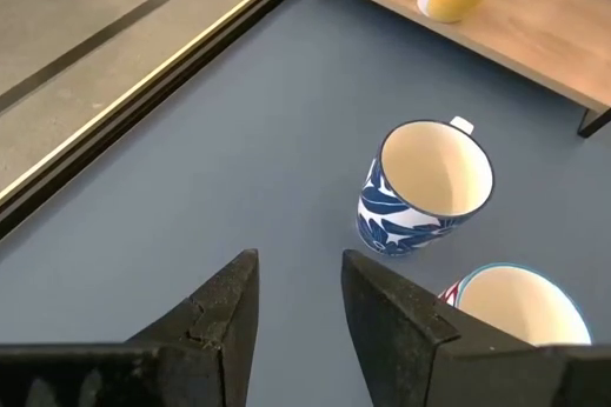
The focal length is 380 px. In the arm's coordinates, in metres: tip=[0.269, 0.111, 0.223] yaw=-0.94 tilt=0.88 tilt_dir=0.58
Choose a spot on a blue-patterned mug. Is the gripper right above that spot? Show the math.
Blue-patterned mug: at (423, 188)
Spot straight below the gripper: (265, 364)
Error right in the picture: about 0.126 m
Error up in the picture: about 0.126 m
Picture right, in the arm's axes = (cos(yaw), sin(yaw)) = (cos(-0.94), sin(-0.94)) = (0.590, -0.808)
Picture up, in the arm's axes = (-sin(yaw), cos(yaw)) = (0.808, 0.590)
Move = error right * picture right + error up * picture up = 0.126 * (0.590, -0.808) + 0.126 * (0.808, 0.590) = (0.176, -0.027) m
New position = tip + move = (0.269, 0.111) + (0.176, -0.027) = (0.445, 0.084) m
Distance to move = sqrt(0.176^2 + (-0.027)^2) = 0.178 m
Lined up (within 0.02 m)? 0.178 >= 0.02, so no
